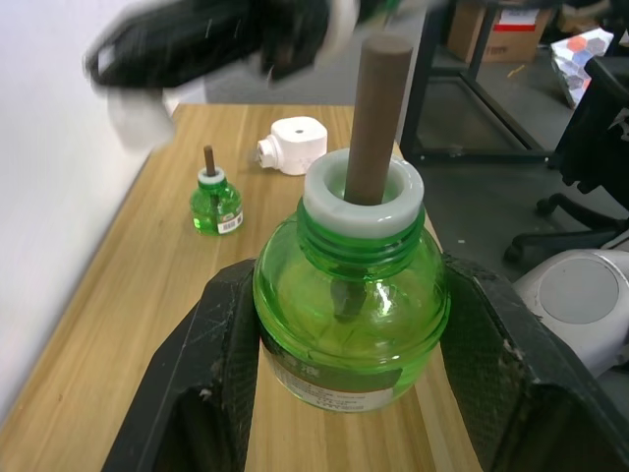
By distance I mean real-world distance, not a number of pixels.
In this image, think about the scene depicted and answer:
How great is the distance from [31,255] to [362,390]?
0.861 ft

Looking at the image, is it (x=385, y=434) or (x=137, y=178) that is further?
(x=137, y=178)

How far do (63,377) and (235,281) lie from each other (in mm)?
228

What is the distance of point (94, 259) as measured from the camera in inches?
12.48

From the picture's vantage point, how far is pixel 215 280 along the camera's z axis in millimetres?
79

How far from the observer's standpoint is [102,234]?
339mm

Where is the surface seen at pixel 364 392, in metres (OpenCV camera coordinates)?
(0.010, 0.032, 0.079)

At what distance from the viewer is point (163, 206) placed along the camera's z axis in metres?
0.375

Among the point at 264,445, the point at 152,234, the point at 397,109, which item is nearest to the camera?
the point at 397,109

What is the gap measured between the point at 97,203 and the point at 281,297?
317 mm

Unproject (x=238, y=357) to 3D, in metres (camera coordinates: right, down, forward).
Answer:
(-0.013, 0.020, 0.066)

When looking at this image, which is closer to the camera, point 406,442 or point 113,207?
point 406,442

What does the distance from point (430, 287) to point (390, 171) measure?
0.079ft

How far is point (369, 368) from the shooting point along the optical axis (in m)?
0.074

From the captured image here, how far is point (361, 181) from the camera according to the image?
0.068 metres

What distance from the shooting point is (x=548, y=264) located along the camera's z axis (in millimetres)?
323

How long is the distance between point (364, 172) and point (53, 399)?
0.257 m

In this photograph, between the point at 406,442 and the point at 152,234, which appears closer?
the point at 406,442

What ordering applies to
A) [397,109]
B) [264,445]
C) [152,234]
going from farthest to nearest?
[152,234], [264,445], [397,109]

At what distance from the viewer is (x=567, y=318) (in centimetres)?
29.4

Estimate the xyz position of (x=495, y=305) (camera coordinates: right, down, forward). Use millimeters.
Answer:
(32, 12, 68)

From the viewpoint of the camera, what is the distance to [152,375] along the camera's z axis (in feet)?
0.197

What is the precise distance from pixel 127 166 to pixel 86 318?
0.562ft
